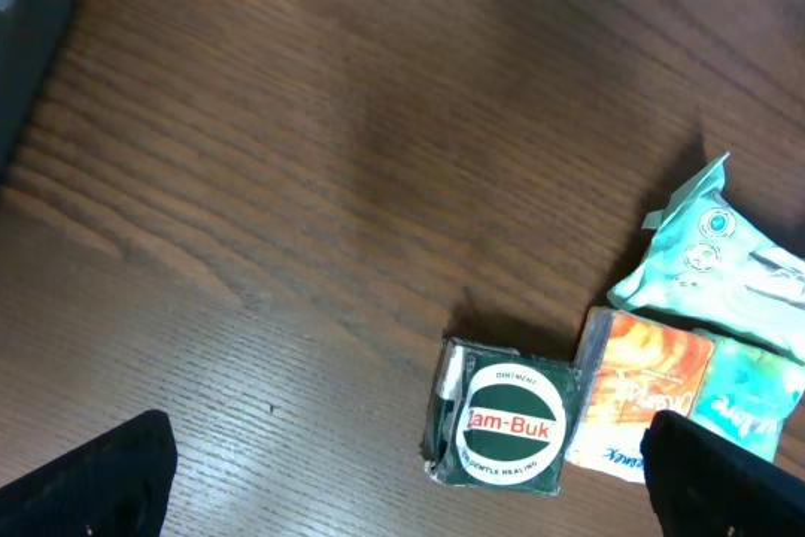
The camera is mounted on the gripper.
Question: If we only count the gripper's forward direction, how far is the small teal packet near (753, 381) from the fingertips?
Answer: 0.104 metres.

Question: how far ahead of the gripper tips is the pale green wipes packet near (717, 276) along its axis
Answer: 0.119 metres.

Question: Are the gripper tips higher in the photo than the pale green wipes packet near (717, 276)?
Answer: No.

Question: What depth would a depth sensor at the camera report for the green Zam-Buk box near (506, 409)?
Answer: 0.214 metres.

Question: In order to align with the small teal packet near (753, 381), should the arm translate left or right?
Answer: Right.

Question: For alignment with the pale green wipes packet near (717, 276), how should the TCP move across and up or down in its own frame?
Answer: Right 0.139 metres and down 0.024 metres.

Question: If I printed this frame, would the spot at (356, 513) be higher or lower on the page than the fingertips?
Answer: Lower.

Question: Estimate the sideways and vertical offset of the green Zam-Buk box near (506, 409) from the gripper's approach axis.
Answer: Right 0.046 metres and down 0.078 metres.

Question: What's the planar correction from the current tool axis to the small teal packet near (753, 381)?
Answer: Right 0.160 metres and down 0.070 metres.

